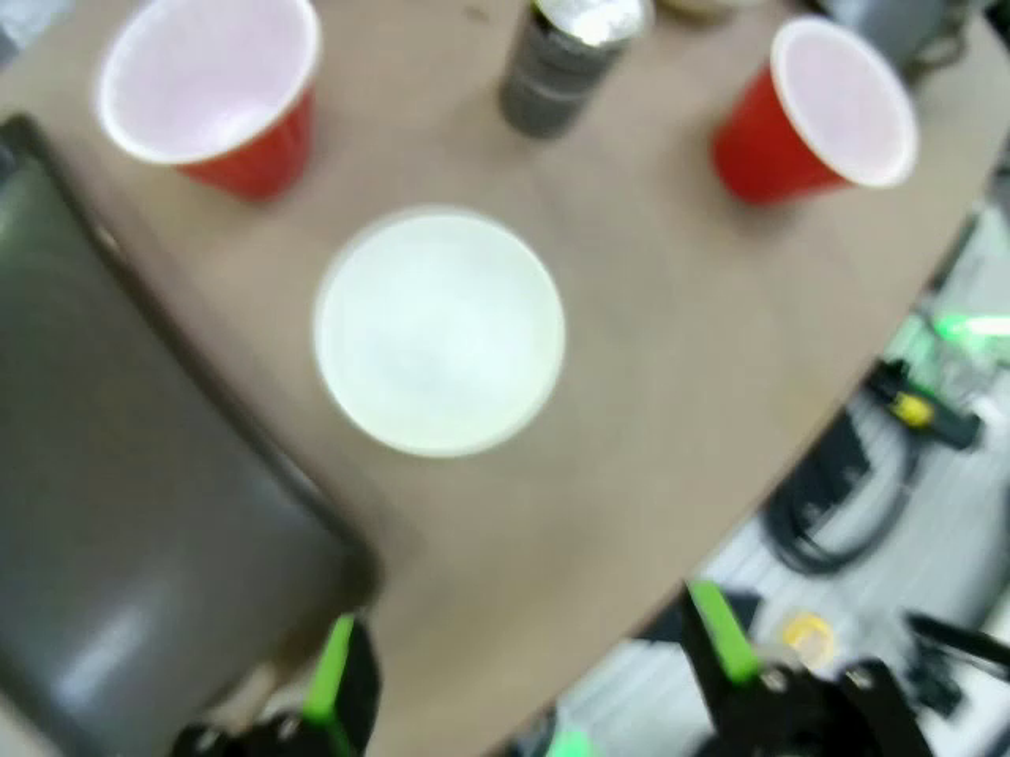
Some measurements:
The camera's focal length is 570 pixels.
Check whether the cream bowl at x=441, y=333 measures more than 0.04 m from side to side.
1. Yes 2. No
1.

